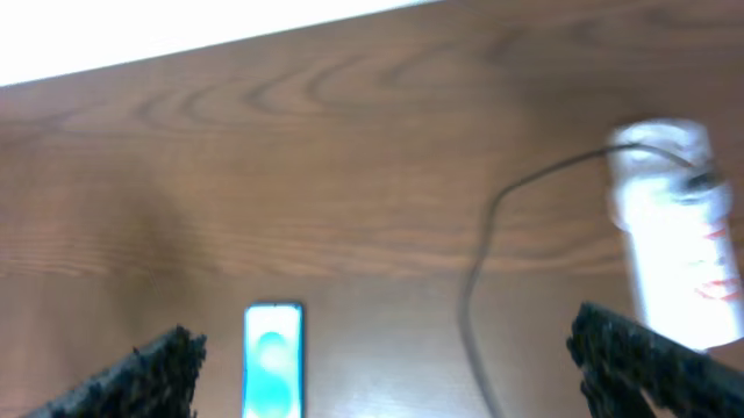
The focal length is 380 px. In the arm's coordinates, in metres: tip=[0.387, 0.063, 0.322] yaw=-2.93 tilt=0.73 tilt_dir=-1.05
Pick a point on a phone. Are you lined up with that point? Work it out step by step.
Phone: at (272, 325)
Where the gripper would land if lowered straight down: (450, 316)
Offset right in the picture ≈ -0.209 m
Offset up in the picture ≈ -0.013 m
Picture right, in the arm's axes = (cos(yaw), sin(yaw)) = (cos(-2.93), sin(-2.93)) = (-0.978, -0.210)
Picture up, in the arm's axes = (-sin(yaw), cos(yaw)) = (0.210, -0.978)
Move = offset right × picture right + offset up × picture up = -0.209 × (-0.978, -0.210) + (-0.013) × (0.210, -0.978) = (0.202, 0.057) m
New position = tip + move = (0.387, 0.063) + (0.202, 0.057) = (0.589, 0.120) m
Length of the move = √(0.202² + 0.057²) = 0.210 m
Lined up (within 0.02 m)? 0.210 ≥ 0.02, so no
